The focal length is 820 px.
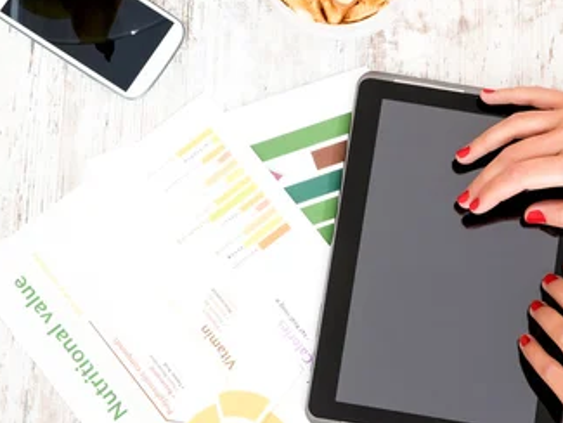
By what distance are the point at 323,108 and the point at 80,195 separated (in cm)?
22

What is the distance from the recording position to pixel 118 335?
691 millimetres

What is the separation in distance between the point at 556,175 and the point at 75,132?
1.33ft

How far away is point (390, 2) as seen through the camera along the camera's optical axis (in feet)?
2.26

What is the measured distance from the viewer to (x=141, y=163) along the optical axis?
0.71 m

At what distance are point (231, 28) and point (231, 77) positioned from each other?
0.14 ft

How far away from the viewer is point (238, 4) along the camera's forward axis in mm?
727

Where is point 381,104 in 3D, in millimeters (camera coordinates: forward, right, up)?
(692, 84, 89)

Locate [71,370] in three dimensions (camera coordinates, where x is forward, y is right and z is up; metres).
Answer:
(0.68, -0.18, -0.13)

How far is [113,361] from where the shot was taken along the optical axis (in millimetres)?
686

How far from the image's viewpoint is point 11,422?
0.68 meters

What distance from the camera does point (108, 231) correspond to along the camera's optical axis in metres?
0.70

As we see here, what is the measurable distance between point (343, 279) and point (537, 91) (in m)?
0.22

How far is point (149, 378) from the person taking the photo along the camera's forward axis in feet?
2.24

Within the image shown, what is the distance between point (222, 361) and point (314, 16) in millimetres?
295

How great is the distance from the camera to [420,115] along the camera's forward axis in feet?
2.26

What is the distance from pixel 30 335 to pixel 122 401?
96 mm

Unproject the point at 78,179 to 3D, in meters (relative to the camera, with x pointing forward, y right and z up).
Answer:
(0.71, -0.18, 0.03)
